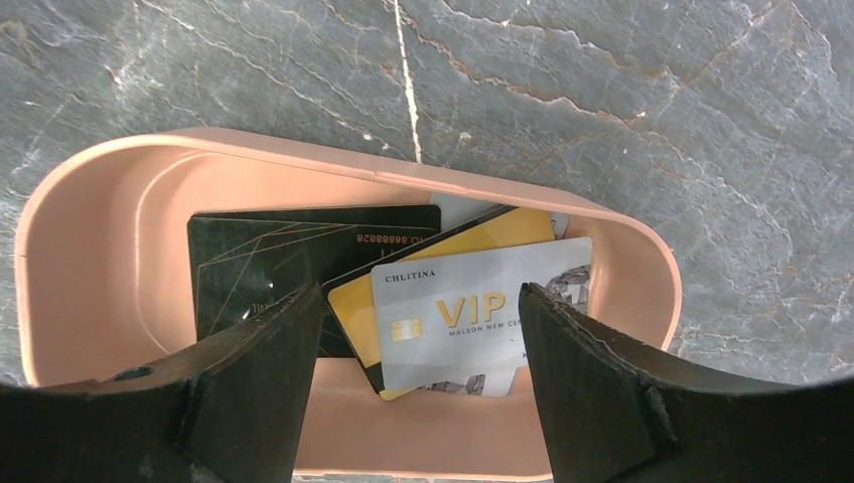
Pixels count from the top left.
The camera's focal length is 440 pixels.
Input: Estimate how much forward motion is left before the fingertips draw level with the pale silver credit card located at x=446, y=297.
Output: Around 0.6 cm
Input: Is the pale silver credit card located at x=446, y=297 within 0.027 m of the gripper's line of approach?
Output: Yes
